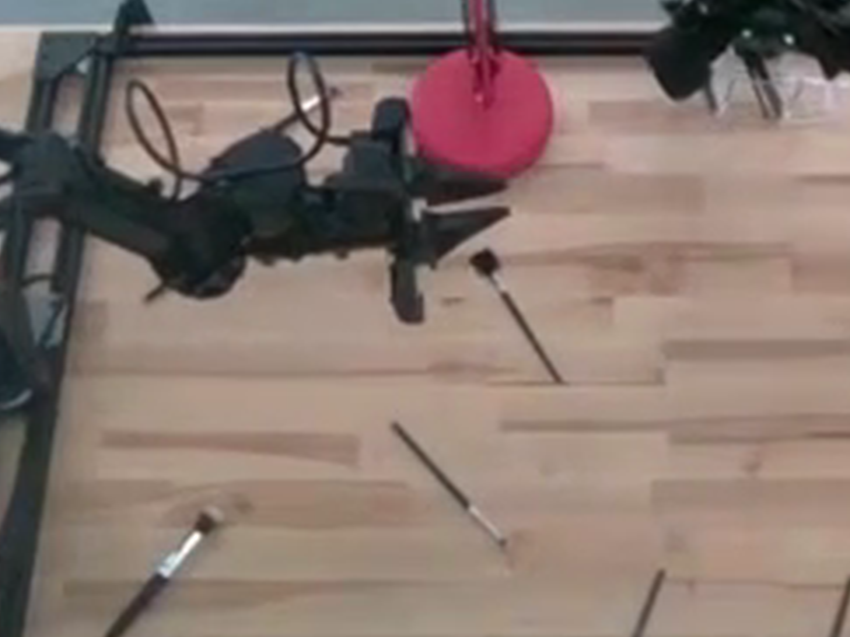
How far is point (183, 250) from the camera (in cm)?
86.3
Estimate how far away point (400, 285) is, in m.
0.85
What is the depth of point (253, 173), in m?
0.83
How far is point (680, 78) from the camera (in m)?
0.99
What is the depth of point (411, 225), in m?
0.89
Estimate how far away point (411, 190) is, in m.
0.93
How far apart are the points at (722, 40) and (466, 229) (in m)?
0.31
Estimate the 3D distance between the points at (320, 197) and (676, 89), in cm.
33.6
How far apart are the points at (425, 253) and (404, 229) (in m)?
0.03
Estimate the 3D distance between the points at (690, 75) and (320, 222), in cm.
35.7
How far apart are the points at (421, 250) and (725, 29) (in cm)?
34.3
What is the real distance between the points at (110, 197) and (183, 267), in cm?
10.8
